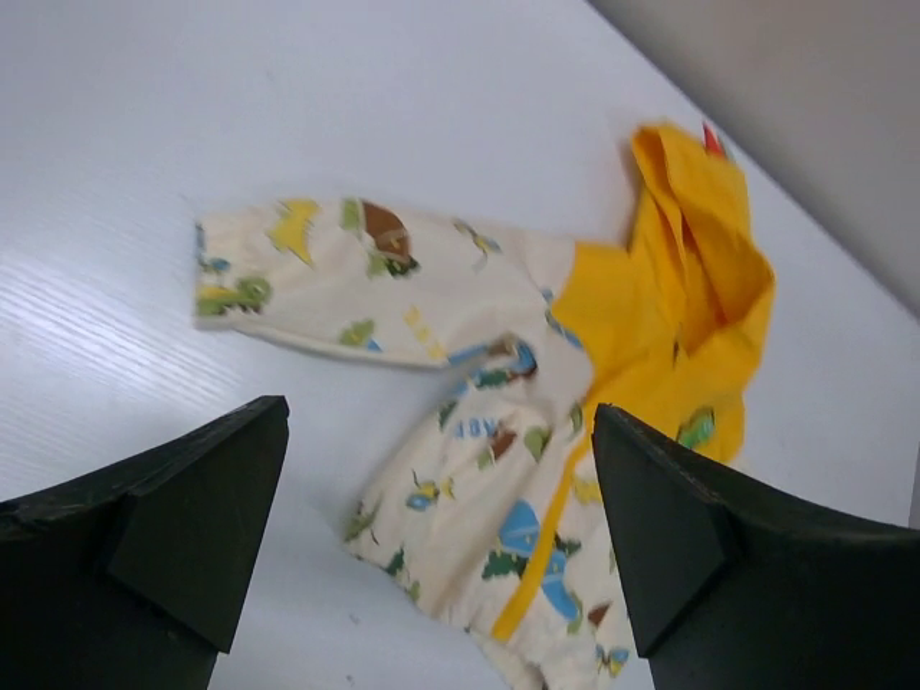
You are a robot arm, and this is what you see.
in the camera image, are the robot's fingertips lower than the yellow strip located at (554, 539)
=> no
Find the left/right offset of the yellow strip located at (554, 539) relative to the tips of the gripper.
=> right 7.7 centimetres
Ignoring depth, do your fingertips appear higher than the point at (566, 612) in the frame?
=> yes
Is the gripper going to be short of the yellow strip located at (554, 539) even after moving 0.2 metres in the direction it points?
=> no
